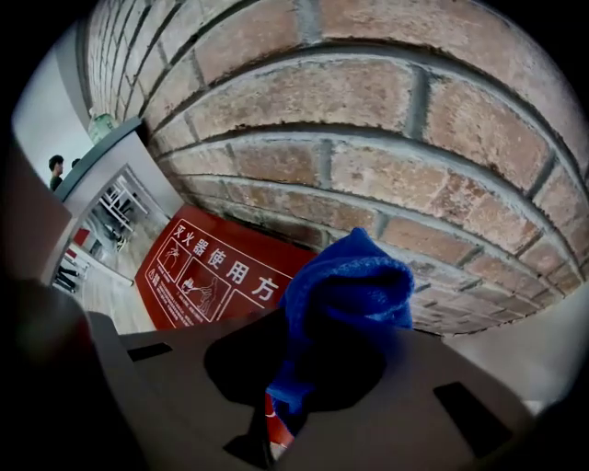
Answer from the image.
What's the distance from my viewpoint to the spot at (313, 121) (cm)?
Roughly 9.0 cm.
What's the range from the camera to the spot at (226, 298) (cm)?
Roughly 13.4 cm from the viewpoint.
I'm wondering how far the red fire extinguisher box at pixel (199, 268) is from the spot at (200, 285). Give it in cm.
Just about 2.4 cm.
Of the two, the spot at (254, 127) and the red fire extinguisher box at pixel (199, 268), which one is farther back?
Farther: the red fire extinguisher box at pixel (199, 268)
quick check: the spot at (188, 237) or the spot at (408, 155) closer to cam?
the spot at (408, 155)
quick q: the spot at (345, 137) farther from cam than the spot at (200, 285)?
no
